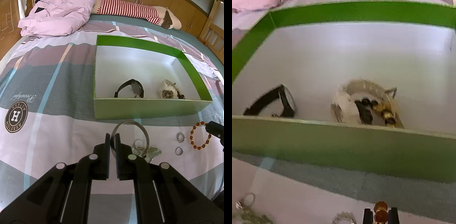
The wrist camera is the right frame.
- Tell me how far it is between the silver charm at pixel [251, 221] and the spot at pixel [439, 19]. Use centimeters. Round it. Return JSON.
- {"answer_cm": 32}
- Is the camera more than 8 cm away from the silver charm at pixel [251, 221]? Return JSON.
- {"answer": true}
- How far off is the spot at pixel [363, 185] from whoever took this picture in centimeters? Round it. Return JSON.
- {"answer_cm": 19}
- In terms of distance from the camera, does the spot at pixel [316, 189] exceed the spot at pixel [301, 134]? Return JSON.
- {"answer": true}
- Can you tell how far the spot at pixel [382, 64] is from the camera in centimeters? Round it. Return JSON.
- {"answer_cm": 29}
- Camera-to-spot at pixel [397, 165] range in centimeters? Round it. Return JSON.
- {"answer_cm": 17}
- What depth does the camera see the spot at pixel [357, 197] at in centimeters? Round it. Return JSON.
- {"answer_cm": 19}
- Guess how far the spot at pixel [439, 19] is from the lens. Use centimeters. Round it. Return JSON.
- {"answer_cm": 26}
